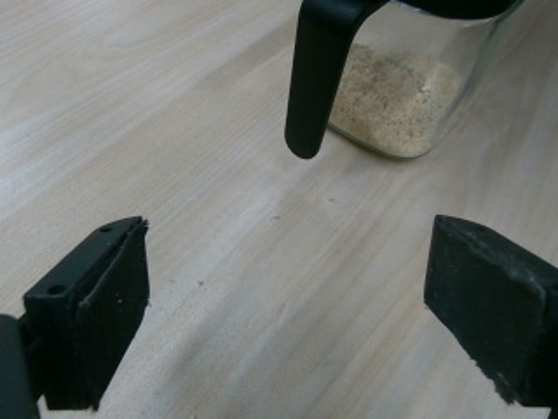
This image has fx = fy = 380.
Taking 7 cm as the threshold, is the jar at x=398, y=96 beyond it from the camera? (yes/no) yes
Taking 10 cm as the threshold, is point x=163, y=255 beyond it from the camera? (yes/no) yes
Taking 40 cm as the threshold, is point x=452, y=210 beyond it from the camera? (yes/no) no
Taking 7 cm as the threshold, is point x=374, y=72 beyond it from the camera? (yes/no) yes
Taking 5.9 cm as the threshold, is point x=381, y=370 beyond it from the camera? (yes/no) yes
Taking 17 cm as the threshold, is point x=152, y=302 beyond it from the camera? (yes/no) no
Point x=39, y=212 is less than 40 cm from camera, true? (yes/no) yes
